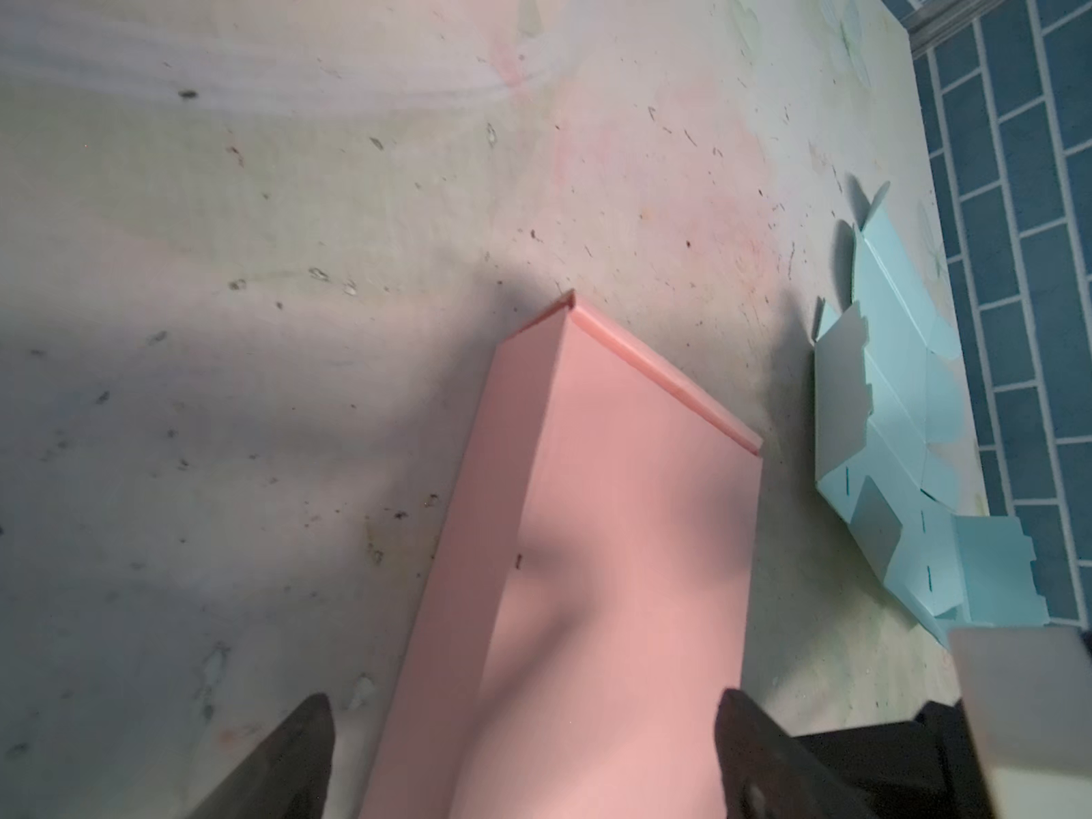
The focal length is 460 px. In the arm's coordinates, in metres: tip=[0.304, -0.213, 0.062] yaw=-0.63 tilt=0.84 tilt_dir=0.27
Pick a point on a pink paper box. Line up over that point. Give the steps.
Pink paper box: pixel (572, 663)
Spot straight below the gripper: (489, 699)
Offset right in the image ≈ 0.023 m
Offset up in the image ≈ 0.003 m
Image right, in the arm's axes = (cos(yaw), sin(yaw)) = (cos(-0.63), sin(-0.63)) = (0.808, -0.589)
Image up, in the arm's axes = (-sin(yaw), cos(yaw)) = (0.589, 0.808)
Move = offset right × image right + offset up × image up = 0.023 × (0.808, -0.589) + 0.003 × (0.589, 0.808) = (0.020, -0.011) m
Target = tip + move = (0.304, -0.213) + (0.020, -0.011) = (0.324, -0.224) m
Distance to move = √(0.020² + (-0.011)²) = 0.023 m
Lined up before moving (within 0.02 m)? 0.023 ≥ 0.02, so no
